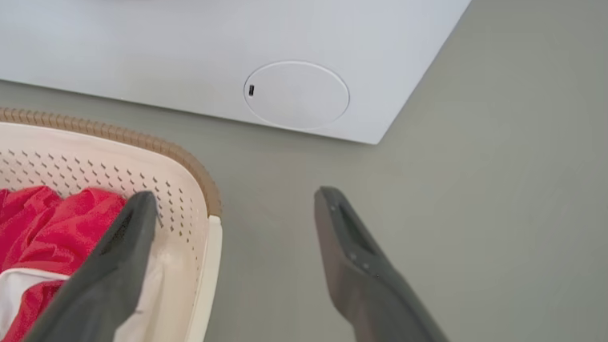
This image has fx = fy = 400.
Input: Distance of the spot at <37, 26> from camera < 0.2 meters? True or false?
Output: False.
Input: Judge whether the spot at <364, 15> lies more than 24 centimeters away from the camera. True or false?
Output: True.
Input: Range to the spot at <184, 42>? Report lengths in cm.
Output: 38 centimeters.
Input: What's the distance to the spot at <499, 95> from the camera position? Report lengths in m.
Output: 0.59 meters.
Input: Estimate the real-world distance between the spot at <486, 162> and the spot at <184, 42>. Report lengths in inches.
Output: 16 inches.
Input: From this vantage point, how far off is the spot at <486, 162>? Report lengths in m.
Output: 0.54 meters.
